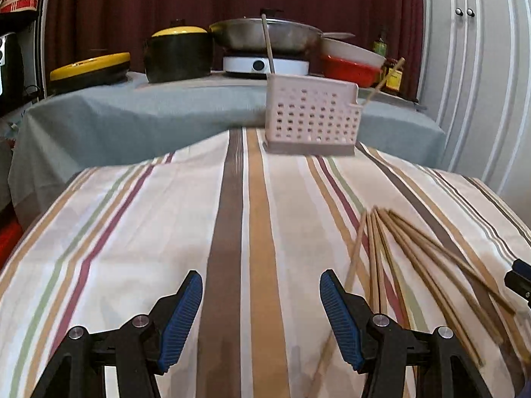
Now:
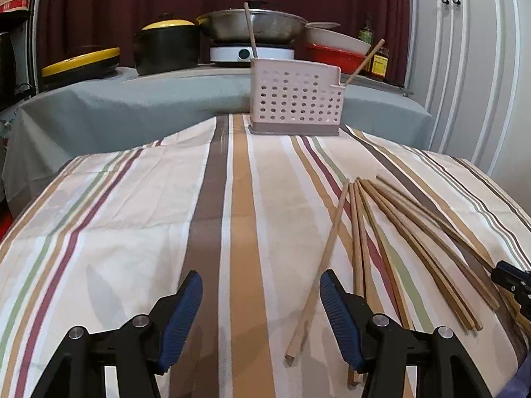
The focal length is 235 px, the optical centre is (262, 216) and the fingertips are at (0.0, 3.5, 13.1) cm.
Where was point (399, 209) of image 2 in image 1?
[415, 242]
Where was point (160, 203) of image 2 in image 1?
[174, 231]
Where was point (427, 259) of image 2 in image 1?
[439, 298]
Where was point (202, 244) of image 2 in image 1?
[220, 280]
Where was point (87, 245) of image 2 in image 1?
[100, 276]
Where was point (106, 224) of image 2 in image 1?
[118, 254]
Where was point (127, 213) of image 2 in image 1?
[140, 242]
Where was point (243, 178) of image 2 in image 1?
[259, 203]
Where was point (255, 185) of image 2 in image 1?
[272, 212]
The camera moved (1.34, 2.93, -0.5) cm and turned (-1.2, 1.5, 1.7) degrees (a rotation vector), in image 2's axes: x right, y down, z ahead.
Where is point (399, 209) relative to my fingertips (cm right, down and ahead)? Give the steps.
Same point in image 1: (415, 242)
Lens distortion: too large to triangulate
Depth by eye ≈ 25.7 cm
Right of the camera ≈ 17.2 cm
Down from the camera ≈ -0.8 cm
Offset = (right, down, depth) − fingertips = (17.2, -0.8, 25.7) − (0.0, 3.5, 13.1) = (17.2, -4.3, 12.6) cm
Between the fingers? no
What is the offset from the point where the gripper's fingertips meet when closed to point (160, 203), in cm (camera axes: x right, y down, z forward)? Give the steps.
Same point in image 1: (174, 231)
Lens distortion: too large to triangulate
Depth by eye ≈ 24.4 cm
Right of the camera ≈ -11.3 cm
Down from the camera ≈ -1.5 cm
Offset = (right, down, depth) − fingertips = (-11.3, -1.5, 24.4) − (0.0, 3.5, 13.1) = (-11.3, -5.0, 11.3) cm
Between the fingers? no
